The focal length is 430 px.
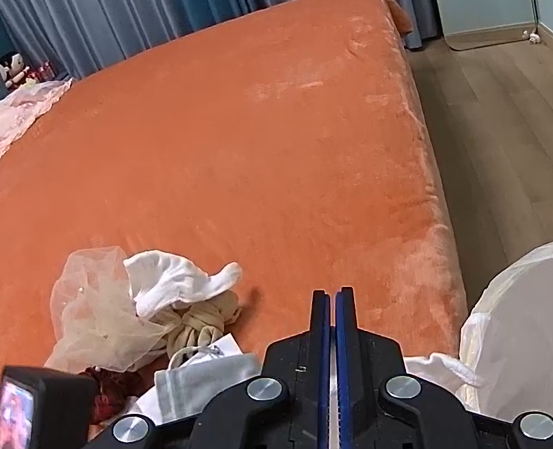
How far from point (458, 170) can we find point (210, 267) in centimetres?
94.8

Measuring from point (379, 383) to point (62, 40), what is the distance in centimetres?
264.0

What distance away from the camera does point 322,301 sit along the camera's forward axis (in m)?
0.12

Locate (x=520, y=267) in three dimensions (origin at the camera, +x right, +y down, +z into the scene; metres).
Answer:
(0.199, 0.038, 0.311)

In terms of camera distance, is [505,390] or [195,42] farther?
[195,42]

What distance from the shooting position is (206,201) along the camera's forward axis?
0.62 metres

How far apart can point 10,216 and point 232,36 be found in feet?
2.86

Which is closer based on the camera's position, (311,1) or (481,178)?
(481,178)

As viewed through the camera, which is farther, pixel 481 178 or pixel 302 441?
pixel 481 178

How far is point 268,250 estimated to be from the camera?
494 millimetres

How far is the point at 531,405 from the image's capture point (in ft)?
1.24

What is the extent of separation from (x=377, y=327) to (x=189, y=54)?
3.977ft

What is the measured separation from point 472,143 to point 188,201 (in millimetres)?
1013

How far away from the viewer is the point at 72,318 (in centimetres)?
39.2

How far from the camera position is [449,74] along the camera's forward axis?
1.65 meters

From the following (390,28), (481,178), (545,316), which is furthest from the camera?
(481,178)

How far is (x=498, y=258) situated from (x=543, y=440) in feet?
3.25

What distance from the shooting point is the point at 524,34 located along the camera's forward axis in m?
1.68

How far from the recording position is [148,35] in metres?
2.08

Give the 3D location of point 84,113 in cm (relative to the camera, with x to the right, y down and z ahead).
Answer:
(-65.7, -36.0, 131.3)

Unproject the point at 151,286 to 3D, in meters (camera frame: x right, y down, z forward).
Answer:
(-0.122, 0.060, 0.402)

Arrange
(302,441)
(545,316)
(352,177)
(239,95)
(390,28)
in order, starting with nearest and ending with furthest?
(302,441)
(545,316)
(352,177)
(239,95)
(390,28)

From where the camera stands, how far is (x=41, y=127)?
1453 millimetres
